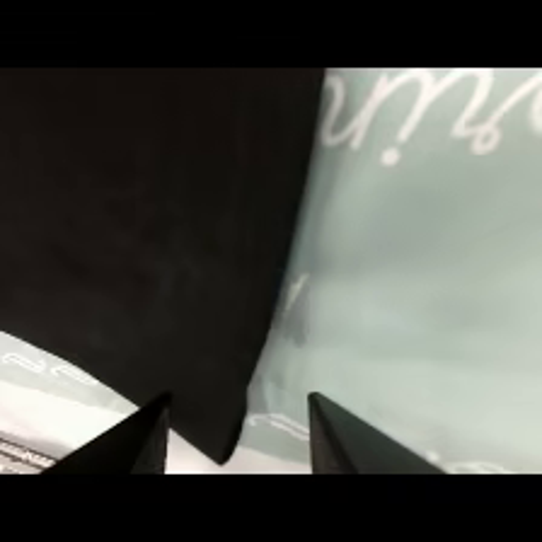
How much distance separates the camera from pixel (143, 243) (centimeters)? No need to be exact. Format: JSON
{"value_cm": 19}
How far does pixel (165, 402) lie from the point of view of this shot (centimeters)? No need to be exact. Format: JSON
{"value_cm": 18}
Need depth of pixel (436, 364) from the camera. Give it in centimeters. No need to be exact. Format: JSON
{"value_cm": 16}
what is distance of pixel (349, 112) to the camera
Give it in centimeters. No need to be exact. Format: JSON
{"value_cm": 13}
